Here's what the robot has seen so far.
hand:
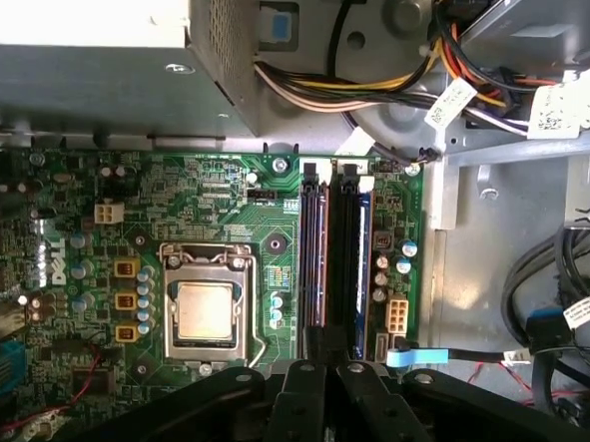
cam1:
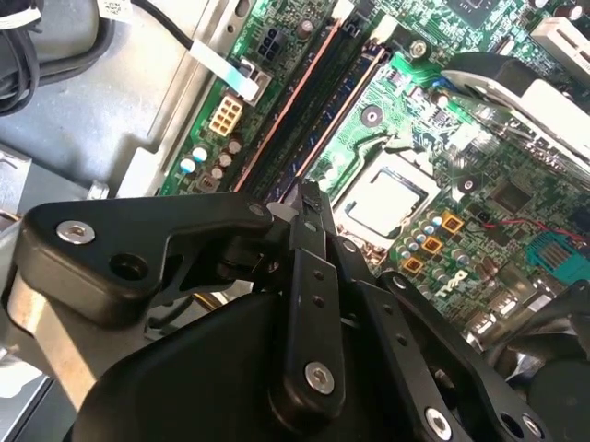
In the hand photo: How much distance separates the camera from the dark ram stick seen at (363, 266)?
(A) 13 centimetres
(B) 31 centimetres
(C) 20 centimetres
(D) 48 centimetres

C

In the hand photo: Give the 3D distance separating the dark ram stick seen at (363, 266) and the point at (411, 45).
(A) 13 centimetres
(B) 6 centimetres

A

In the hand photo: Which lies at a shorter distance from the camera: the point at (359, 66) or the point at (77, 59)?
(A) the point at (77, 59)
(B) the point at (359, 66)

A

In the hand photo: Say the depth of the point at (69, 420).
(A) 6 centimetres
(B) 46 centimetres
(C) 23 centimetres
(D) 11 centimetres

C

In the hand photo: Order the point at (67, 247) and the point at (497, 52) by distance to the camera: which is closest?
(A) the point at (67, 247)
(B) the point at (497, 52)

B

